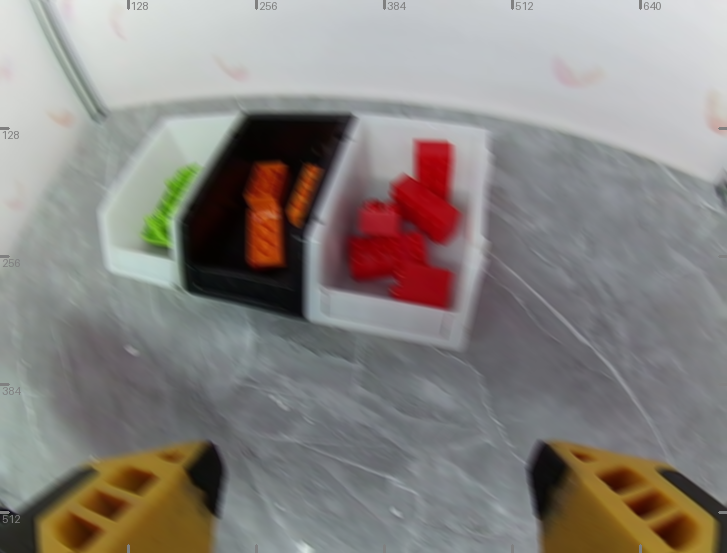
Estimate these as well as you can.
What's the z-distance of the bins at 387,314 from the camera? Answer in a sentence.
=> Looking through the camera, the bins at 387,314 is about 0.273 m away.
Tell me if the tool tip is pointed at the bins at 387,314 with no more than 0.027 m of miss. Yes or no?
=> no
